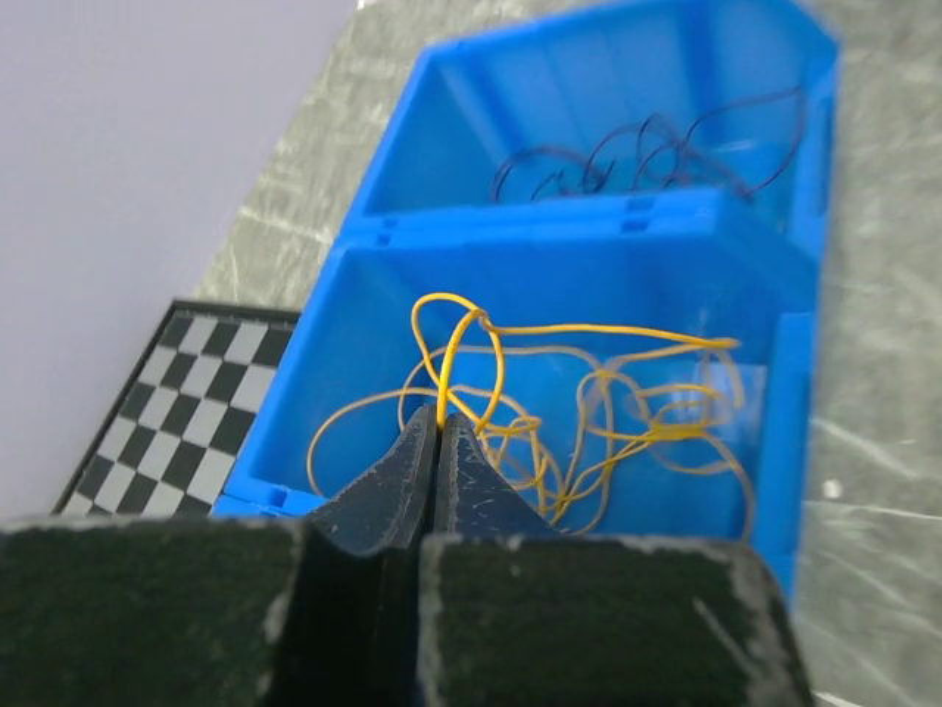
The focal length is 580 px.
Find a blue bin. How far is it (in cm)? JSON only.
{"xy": [561, 80], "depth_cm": 35.7}
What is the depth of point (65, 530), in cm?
3.5
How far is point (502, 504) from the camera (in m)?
0.087
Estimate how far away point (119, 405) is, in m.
0.524
